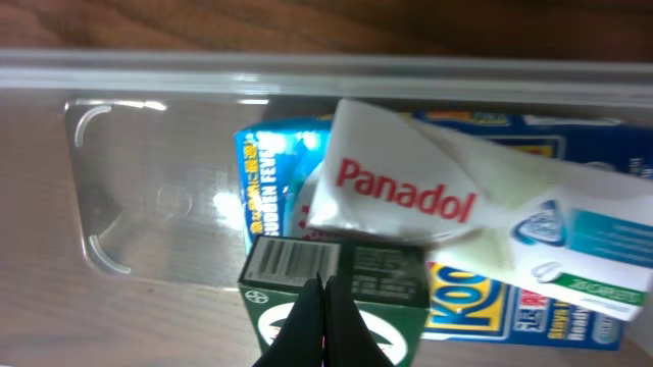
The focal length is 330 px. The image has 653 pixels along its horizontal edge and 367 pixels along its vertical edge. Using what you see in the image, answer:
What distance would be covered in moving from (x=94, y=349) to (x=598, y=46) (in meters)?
0.34

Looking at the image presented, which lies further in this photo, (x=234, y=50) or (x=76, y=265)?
(x=76, y=265)

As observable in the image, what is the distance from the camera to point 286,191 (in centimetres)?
14.0

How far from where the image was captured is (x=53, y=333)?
223mm

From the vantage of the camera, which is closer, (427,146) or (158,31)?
(427,146)

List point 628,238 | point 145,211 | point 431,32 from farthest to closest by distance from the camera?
point 145,211
point 431,32
point 628,238

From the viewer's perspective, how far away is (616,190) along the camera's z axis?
11.7cm

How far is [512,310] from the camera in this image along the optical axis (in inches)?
5.57

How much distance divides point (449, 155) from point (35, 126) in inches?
8.70

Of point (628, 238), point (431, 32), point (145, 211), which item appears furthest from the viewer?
point (145, 211)

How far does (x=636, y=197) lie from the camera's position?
0.12 metres

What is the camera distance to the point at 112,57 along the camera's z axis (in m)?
0.17

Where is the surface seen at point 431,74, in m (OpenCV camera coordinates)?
(0.052, -0.052, 0.159)

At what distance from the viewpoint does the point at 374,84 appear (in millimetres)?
163

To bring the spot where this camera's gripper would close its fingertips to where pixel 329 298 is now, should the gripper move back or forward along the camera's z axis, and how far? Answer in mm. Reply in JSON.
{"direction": "back", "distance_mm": 17}

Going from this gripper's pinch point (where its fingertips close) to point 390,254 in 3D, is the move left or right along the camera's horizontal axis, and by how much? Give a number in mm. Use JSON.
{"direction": "right", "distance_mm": 25}

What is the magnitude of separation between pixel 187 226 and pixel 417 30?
162 mm

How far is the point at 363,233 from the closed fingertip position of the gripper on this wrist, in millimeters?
39

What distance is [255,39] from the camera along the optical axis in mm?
163

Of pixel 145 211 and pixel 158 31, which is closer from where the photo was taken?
pixel 158 31

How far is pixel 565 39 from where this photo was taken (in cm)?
15.0

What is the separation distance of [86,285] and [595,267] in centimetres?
27.0

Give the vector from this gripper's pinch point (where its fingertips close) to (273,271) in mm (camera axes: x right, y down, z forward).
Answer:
(-17, -3, 23)

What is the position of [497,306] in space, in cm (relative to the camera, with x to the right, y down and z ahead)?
(7.5, 5.4, 14.2)

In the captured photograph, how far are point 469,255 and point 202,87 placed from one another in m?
0.15

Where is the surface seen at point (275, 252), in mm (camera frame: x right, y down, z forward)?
(-18, 26, 123)
